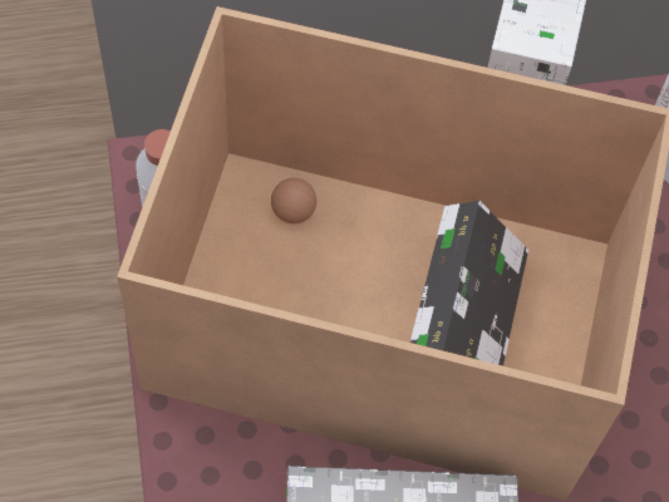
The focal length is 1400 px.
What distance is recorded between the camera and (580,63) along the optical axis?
1.930 metres

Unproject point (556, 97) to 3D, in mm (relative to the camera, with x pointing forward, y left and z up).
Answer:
(1139, -179, 124)

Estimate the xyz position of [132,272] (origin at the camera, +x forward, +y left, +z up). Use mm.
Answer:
(1038, 151, -16)

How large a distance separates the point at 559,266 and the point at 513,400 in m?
0.281

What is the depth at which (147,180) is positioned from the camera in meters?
1.234

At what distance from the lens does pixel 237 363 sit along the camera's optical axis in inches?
44.16

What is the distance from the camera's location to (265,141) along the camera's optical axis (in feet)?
4.292

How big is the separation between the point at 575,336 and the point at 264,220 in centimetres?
30.5

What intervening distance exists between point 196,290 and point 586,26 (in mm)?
984

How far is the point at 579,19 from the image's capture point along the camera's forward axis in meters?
1.190

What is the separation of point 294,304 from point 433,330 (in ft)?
0.501

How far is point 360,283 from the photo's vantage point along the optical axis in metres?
1.285

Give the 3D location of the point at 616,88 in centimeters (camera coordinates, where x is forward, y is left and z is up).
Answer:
(140.1, -27.9, 16.1)

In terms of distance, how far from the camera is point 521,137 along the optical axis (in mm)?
1200

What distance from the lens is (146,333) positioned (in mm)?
1116

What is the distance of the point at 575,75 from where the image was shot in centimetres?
195.6
